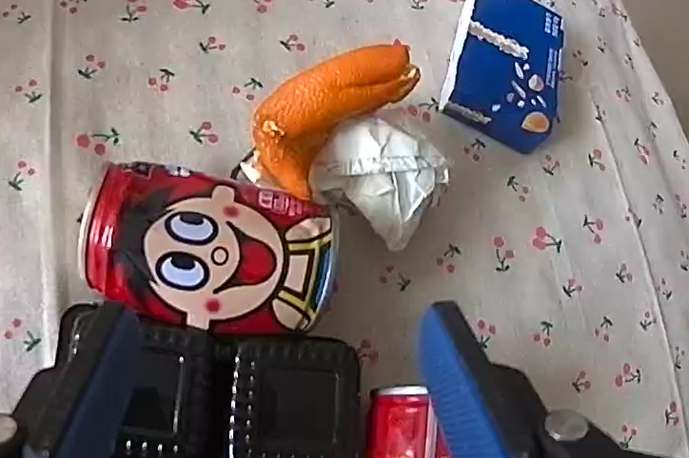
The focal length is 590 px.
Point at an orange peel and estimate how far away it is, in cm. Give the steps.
Position in the image: (357, 83)
Endpoints: (265, 171), (385, 44)
Size in pixels = √((385 − 265)² + (171 − 44)²) = 175 px
Actual size ≈ 6.3 cm
Depth = focal length × actual size / size in pixels = 590 × 6.3 / 175 = 21.2 cm
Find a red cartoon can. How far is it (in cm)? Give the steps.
Position in the image: (183, 245)
Endpoints: (82, 223), (331, 282)
Size in pixels = √((331 − 82)² + (282 − 223)²) = 256 px
Actual size ≈ 8.6 cm
Depth = focal length × actual size / size in pixels = 590 × 8.6 / 256 = 19.8 cm
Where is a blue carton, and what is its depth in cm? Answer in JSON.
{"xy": [504, 57], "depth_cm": 28.5}
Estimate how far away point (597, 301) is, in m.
0.265
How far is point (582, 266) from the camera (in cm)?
27.1
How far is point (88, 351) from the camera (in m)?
0.095
